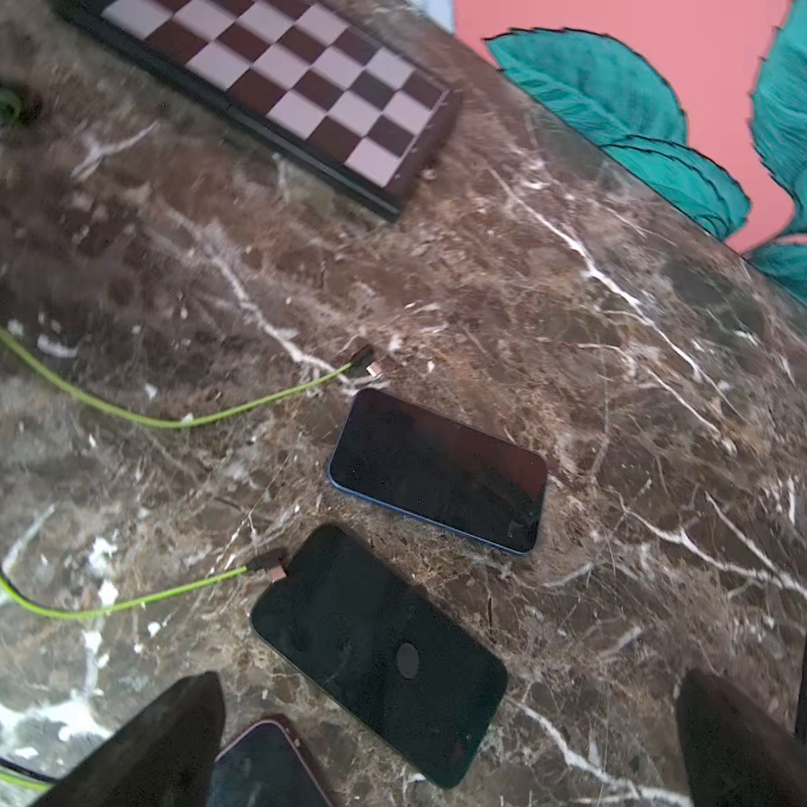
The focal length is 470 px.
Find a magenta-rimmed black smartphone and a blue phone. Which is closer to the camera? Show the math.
Magenta-rimmed black smartphone: at (265, 792), depth ~ 23.7 cm
Blue phone: at (416, 461), depth ~ 31.5 cm
Depths: 23.7 < 31.5
Closer to the camera: magenta-rimmed black smartphone
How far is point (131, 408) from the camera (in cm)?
28.1
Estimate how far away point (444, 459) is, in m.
0.321
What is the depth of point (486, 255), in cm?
40.1
